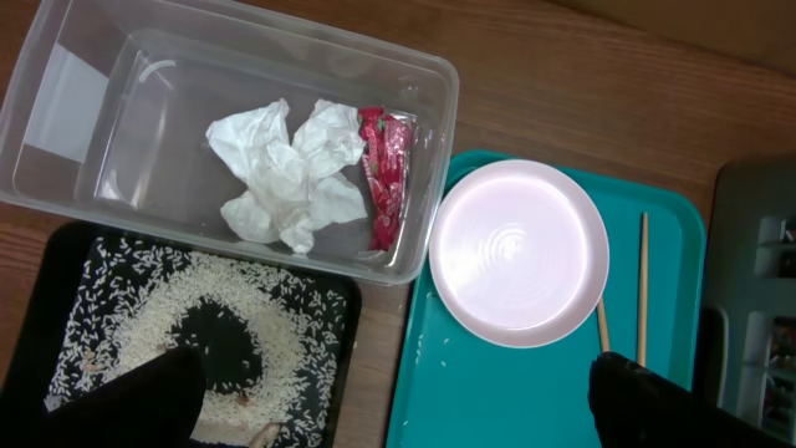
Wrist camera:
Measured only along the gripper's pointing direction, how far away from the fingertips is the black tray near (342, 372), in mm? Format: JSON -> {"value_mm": 214}
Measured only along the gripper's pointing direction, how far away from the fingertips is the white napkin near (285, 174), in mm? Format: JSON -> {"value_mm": 271}
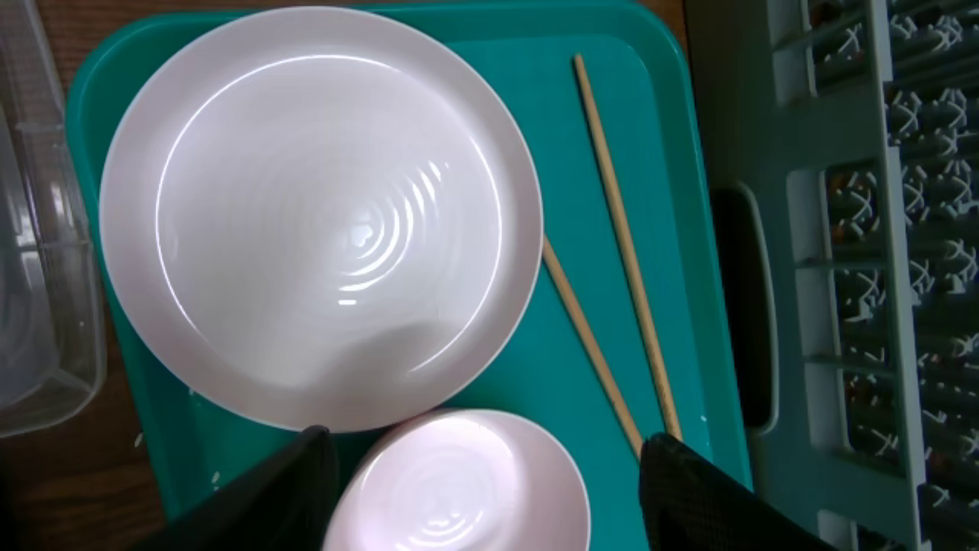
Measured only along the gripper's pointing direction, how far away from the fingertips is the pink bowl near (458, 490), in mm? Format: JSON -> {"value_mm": 109}
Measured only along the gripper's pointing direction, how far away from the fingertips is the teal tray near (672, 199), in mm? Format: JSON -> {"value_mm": 222}
